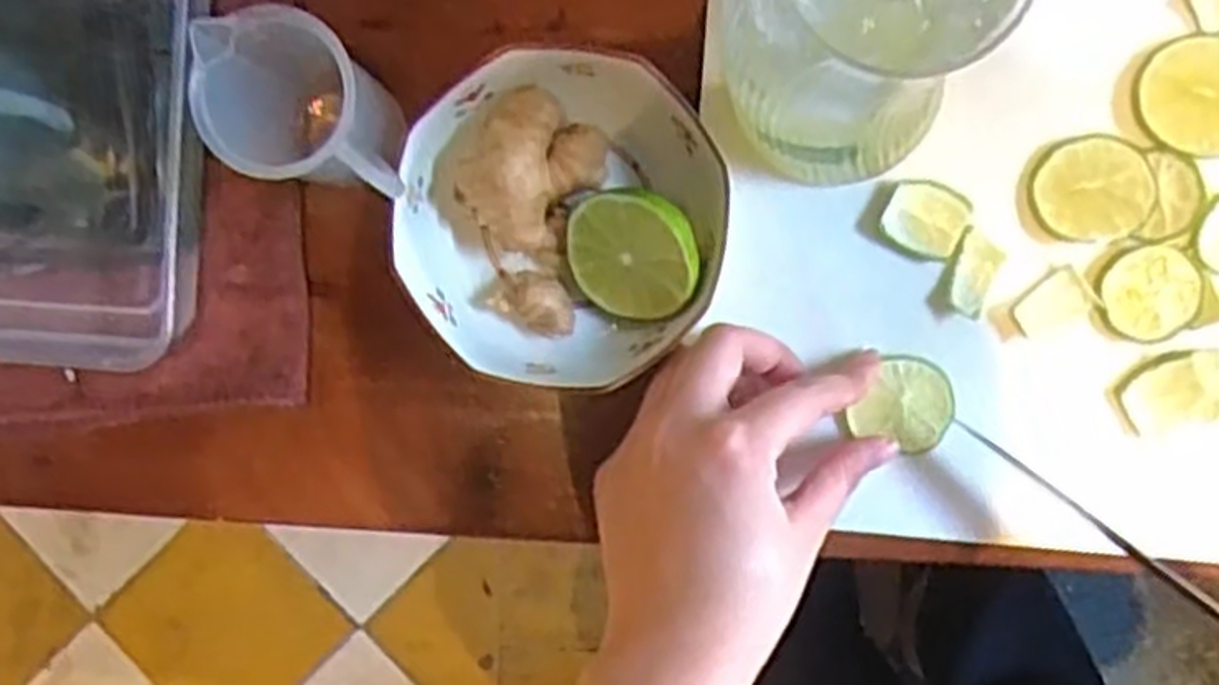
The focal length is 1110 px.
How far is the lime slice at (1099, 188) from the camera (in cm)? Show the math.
Endpoints: (1026, 189), (1157, 189)
True span ≈ 4.7 cm
Span in the image = 1157 - 1026 = 131 px
Depth = focal length · true span / span in the image = 1110 · 4.7 / 131 = 39.8 cm
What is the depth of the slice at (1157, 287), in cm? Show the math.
Endpoints: (1096, 292), (1203, 292)
True span ≈ 3.8 cm
Span in the image = 1203 - 1096 = 107 px
Depth = focal length · true span / span in the image = 1110 · 3.8 / 107 = 39.4 cm
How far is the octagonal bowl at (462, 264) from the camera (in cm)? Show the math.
Endpoints: (559, 49), (559, 389)
True span ≈ 12.4 cm
Span in the image = 389 - 49 = 340 px
Depth = focal length · true span / span in the image = 1110 · 12.4 / 340 = 40.5 cm
